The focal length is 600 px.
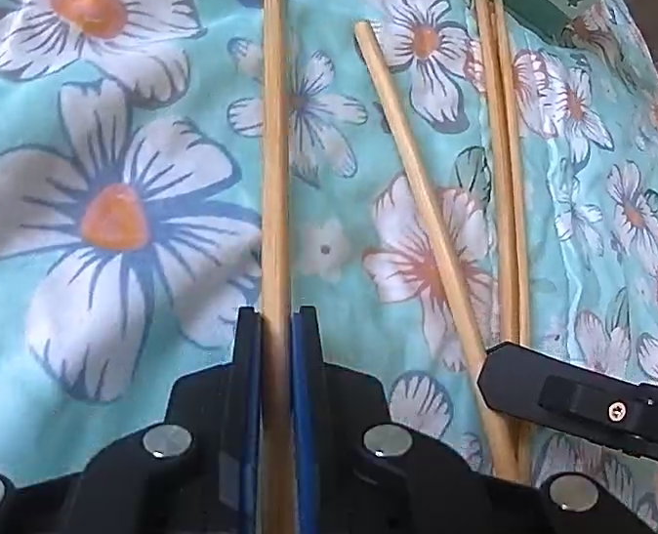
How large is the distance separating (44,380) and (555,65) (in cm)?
28.6

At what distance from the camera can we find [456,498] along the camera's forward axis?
2.93 inches

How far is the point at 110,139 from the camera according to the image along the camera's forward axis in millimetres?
123

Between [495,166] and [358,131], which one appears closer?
[358,131]

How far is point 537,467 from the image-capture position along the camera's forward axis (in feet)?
0.64

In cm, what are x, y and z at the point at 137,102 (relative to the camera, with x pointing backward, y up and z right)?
(-13.0, 3.8, -4.4)

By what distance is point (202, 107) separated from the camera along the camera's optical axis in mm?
144

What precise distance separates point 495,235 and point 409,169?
0.158 ft

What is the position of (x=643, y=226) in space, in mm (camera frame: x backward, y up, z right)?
(-314, 17, 183)

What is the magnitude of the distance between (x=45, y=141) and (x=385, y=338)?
100 millimetres

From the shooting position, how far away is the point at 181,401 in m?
0.09

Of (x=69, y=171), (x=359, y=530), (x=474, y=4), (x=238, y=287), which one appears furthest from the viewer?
(x=474, y=4)

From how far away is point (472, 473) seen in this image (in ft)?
0.26

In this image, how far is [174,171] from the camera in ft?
0.44

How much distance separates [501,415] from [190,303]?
0.349 feet

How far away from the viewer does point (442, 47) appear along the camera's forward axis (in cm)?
22.8

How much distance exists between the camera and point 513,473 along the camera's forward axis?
17.9 cm

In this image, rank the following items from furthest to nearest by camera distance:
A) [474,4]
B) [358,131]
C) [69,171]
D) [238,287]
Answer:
[474,4], [358,131], [238,287], [69,171]

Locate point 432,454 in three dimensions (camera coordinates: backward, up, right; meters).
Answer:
(-0.083, -0.027, 0.015)

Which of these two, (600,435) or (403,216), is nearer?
(600,435)

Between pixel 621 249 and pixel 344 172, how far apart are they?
18.7 centimetres

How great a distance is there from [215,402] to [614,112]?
0.32m
